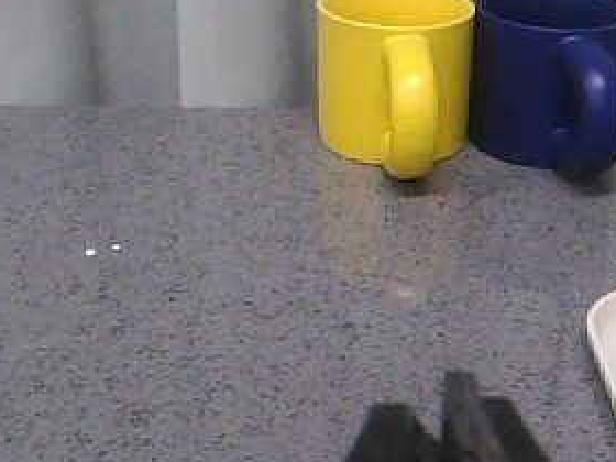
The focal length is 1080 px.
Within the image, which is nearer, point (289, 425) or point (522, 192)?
point (289, 425)

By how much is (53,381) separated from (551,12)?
0.36 metres

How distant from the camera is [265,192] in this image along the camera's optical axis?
572 mm

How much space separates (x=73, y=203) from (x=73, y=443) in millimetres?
194

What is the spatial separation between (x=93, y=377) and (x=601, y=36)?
1.016 ft

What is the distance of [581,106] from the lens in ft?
1.79

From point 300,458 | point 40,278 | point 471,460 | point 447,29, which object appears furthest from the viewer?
point 447,29

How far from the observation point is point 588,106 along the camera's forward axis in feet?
1.77

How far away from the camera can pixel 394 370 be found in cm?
42.6

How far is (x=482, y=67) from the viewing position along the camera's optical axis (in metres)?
0.60

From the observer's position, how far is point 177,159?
0.61 m

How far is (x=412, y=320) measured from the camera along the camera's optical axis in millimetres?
459

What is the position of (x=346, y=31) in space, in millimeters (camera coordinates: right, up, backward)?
(21, 106, -574)

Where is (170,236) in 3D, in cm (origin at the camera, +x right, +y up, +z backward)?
(-6.5, -0.3, -53.0)

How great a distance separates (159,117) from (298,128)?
0.282 ft

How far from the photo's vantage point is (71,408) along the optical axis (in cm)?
41.4

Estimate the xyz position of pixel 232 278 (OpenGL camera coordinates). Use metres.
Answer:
(-0.034, -0.021, -0.493)

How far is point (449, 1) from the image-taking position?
0.61 m

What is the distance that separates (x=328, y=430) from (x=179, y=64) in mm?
348

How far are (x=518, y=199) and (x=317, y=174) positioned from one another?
0.11m

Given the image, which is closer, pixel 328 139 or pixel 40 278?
pixel 40 278

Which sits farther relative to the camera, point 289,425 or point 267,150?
point 267,150

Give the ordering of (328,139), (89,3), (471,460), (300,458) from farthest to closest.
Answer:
(89,3) > (328,139) > (300,458) > (471,460)
